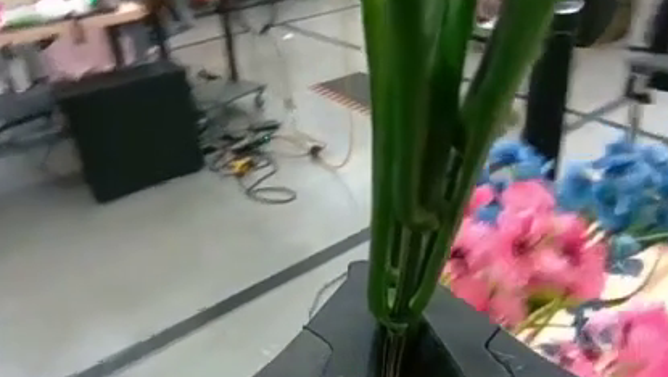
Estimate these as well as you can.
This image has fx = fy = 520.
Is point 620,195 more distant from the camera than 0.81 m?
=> no
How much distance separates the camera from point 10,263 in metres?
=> 2.22
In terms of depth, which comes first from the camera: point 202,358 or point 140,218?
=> point 202,358
